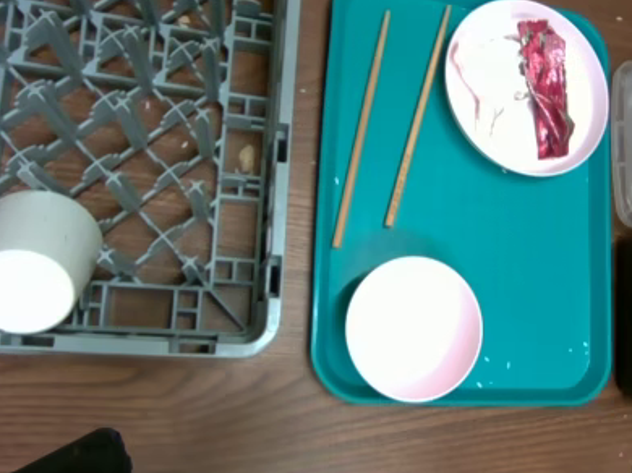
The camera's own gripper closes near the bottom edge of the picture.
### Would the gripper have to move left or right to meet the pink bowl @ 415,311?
right

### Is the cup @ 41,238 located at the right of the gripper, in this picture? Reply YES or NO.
NO

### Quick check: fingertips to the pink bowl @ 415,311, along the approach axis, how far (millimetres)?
331

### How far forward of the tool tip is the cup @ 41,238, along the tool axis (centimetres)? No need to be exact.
22

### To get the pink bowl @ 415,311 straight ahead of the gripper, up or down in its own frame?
down

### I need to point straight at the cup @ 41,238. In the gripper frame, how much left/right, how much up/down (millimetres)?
209 to the left, 50 down

